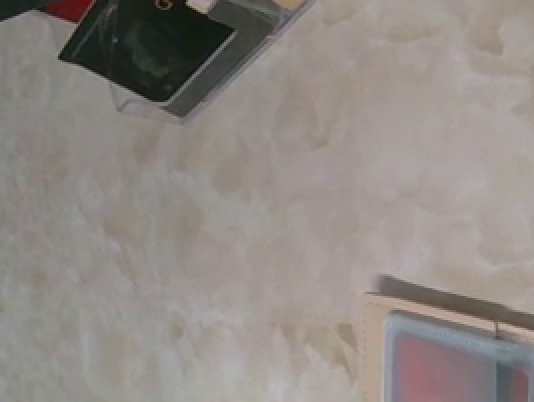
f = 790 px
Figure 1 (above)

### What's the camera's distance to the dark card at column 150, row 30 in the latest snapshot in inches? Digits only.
12.7

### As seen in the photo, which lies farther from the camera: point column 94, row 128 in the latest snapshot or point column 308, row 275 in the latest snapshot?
point column 94, row 128 in the latest snapshot

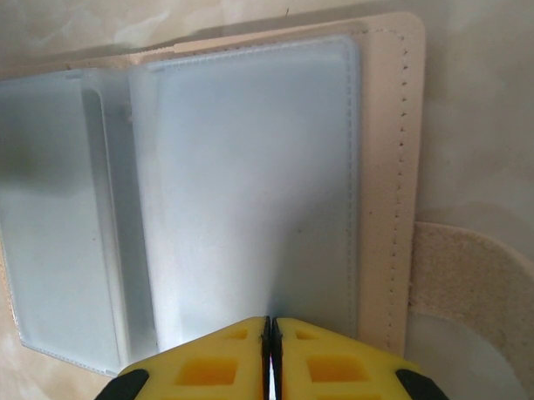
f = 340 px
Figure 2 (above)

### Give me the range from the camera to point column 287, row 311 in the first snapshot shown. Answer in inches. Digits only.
12.3

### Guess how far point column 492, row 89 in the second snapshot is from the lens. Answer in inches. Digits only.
2.6

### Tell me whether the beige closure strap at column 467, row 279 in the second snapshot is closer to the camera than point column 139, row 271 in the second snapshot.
yes

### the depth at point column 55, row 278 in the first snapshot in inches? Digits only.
21.1

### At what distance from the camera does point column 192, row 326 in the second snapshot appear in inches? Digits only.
4.1

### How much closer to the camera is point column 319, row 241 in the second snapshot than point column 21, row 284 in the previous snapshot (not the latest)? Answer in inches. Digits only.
20.3

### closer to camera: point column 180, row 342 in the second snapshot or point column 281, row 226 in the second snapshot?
point column 281, row 226 in the second snapshot

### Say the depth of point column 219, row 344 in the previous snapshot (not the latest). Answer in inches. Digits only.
14.1

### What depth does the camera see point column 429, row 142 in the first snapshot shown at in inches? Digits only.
9.5

